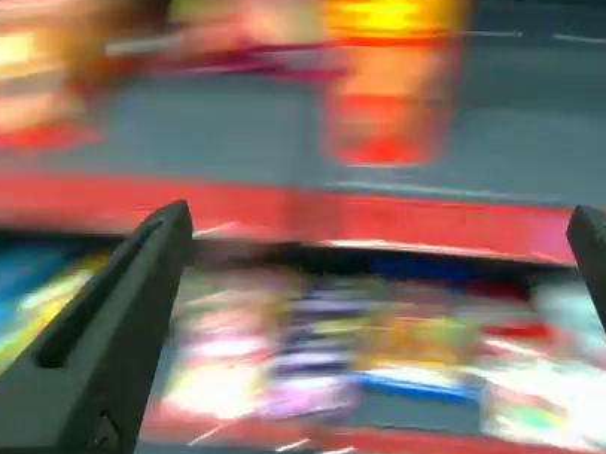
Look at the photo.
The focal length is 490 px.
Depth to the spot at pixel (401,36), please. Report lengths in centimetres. 32.5 centimetres.
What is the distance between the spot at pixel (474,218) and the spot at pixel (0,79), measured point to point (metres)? 0.394 metres.
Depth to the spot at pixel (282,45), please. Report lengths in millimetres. 491 millimetres.
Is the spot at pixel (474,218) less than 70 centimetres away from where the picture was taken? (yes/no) Yes.
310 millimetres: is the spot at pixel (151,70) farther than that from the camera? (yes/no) Yes.
